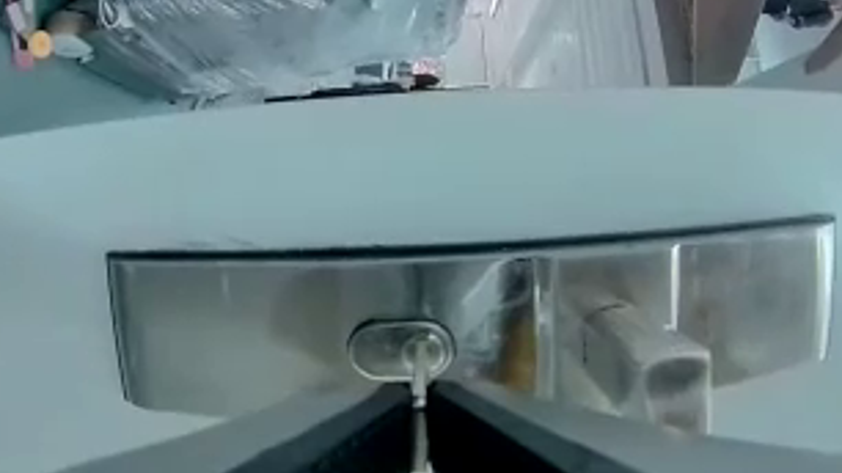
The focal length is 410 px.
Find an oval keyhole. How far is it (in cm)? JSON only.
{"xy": [372, 347], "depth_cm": 13.6}
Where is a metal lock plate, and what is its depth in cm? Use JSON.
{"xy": [727, 303], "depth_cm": 12.7}
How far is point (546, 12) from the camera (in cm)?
227.7
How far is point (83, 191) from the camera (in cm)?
14.7
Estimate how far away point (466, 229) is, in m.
0.135
